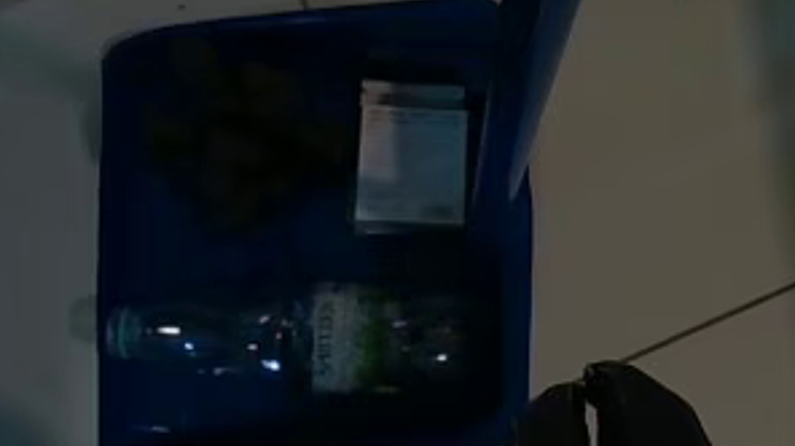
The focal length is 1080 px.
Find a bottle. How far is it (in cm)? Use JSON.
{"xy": [345, 339], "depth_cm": 61.4}
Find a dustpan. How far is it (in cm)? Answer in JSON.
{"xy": [267, 84], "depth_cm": 60.3}
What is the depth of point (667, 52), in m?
0.709
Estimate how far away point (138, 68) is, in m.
0.666
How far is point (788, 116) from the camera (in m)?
0.708
